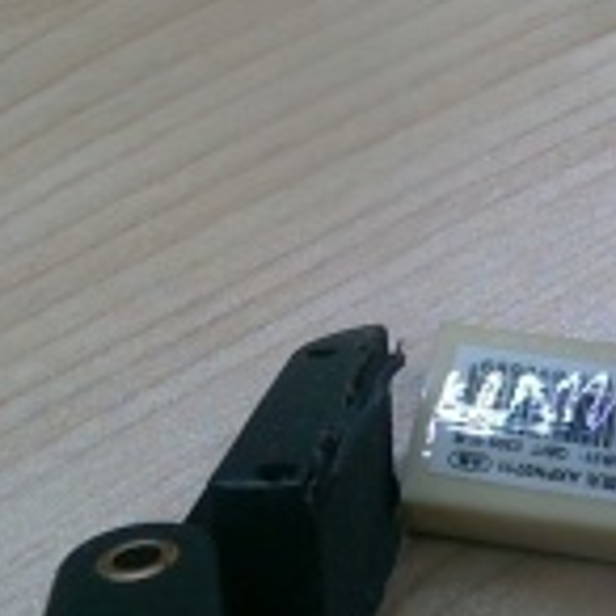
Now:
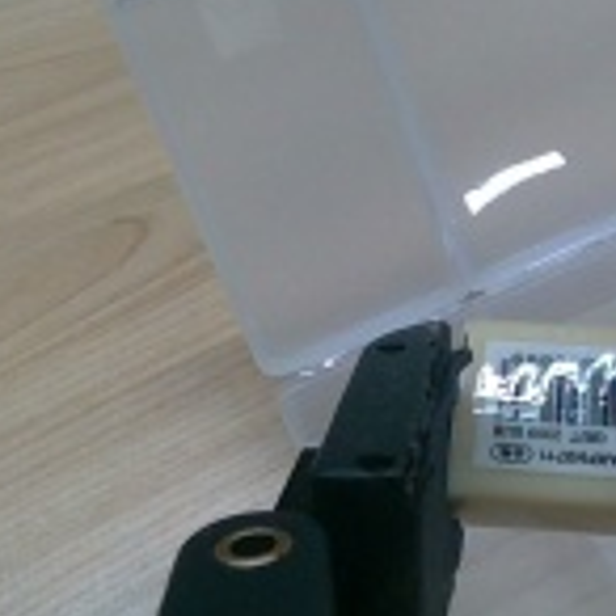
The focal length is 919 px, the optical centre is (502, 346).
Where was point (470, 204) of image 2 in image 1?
out of view
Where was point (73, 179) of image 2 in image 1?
out of view
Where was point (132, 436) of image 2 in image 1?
out of view
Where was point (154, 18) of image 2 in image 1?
out of view
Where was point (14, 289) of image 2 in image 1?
out of view
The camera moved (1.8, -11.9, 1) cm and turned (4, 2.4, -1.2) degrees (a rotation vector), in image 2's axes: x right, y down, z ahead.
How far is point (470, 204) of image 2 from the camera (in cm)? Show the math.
Same point in image 1: out of view, so can't triangulate
Estimated depth: about 17.9 cm
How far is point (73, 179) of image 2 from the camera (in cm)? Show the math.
Same point in image 1: out of view, so can't triangulate
Estimated depth: about 21.8 cm
